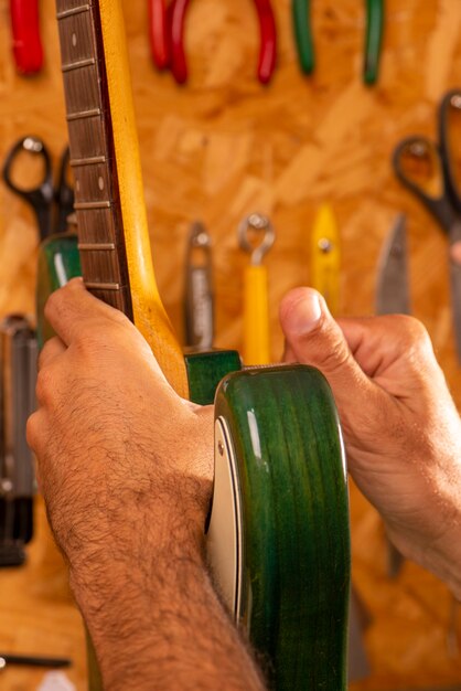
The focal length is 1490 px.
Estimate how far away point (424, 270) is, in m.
1.106
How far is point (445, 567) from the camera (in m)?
0.789
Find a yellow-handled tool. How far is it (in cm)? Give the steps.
Position in the image: (256, 288)
Opposite edges: (256, 213), (256, 363)
Span in the image = 363 - 213 = 150 px
True span ≈ 10.5 cm
Depth = focal length · true span / span in the image = 1490 · 10.5 / 150 = 104.3 cm
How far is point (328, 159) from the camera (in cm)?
108.3
